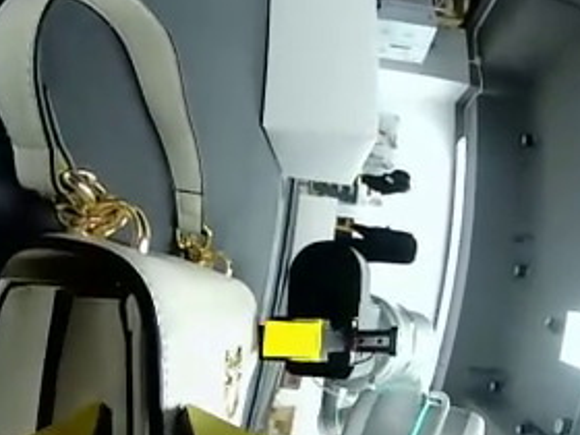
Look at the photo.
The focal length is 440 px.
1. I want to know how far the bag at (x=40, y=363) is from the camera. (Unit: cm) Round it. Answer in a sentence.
The depth of the bag at (x=40, y=363) is 9 cm.
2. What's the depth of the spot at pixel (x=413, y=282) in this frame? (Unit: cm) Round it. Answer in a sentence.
The range from the camera to the spot at pixel (x=413, y=282) is 570 cm.
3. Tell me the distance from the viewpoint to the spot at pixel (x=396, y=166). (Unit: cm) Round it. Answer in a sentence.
In this image, the depth of the spot at pixel (x=396, y=166) is roughly 594 cm.
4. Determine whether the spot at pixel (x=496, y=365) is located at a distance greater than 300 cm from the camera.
Yes
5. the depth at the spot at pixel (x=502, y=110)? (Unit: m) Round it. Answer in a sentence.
Seen from the camera, the spot at pixel (x=502, y=110) lies at a depth of 5.11 m.
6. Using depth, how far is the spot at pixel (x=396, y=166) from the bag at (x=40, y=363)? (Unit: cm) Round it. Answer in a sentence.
The estimated distance from the bag at (x=40, y=363) to the spot at pixel (x=396, y=166) is 610 cm.
